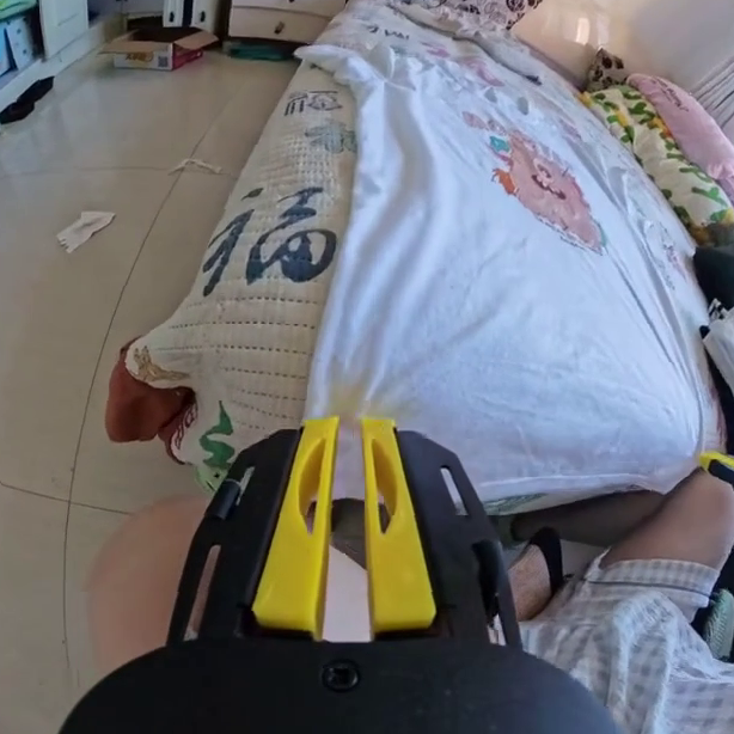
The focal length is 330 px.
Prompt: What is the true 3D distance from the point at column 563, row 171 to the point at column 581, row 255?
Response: Roughly 7.3 in

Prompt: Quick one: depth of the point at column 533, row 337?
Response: Roughly 8.8 in

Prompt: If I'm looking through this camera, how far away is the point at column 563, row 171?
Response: Roughly 15.9 in

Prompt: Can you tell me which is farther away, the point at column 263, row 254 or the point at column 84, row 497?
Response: The point at column 84, row 497

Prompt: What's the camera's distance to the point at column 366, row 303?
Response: Roughly 6.9 in

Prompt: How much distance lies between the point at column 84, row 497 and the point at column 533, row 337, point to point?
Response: Roughly 27.4 in

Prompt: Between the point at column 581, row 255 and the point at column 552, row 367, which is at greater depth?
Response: The point at column 581, row 255

